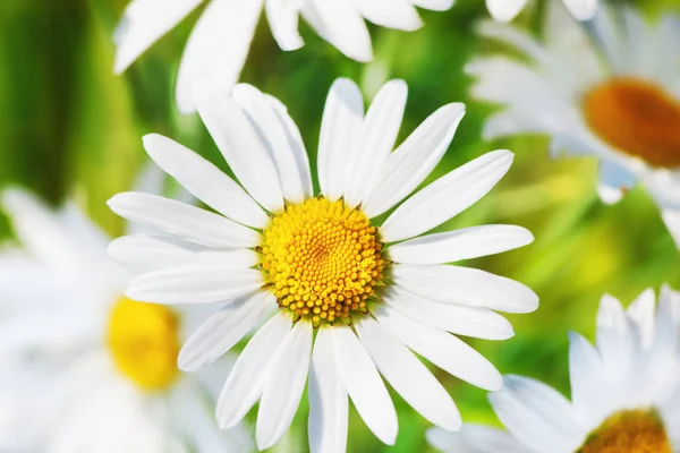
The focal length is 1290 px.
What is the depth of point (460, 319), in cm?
15.4
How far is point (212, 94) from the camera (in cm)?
15.2
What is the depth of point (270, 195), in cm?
15.8
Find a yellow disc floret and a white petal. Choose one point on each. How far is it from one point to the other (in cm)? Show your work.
Yellow disc floret: pixel (322, 259), depth ~ 15.7 cm
White petal: pixel (183, 220), depth ~ 15.1 cm
Gap in the image plane ~ 1.7 cm
Depth gap = 15.7 - 15.1 = 0.6 cm
Distance = sqrt(gap in the image plane**2 + depth gap**2) = sqrt(1.7**2 + 0.6**2) = 1.8 cm
